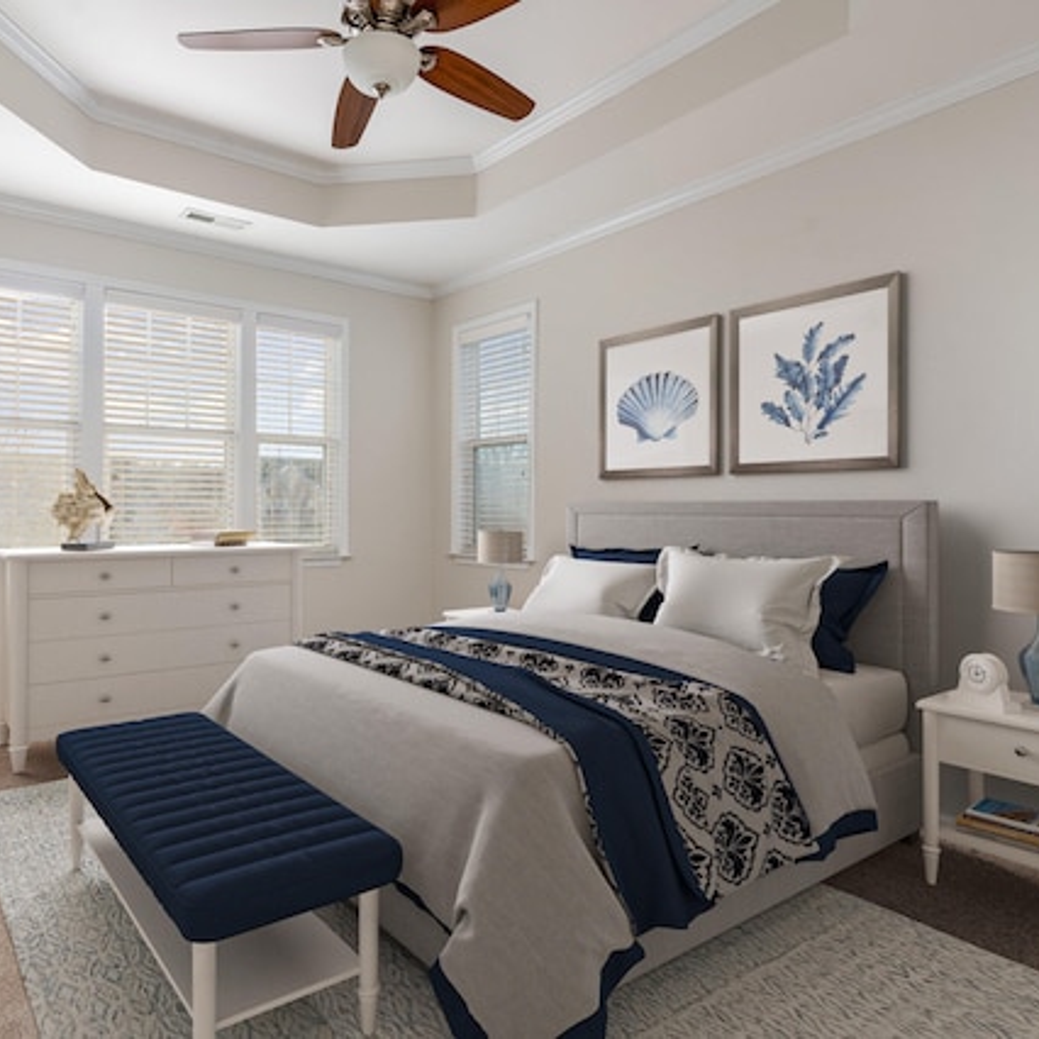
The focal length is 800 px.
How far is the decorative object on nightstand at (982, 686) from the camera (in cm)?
257.2
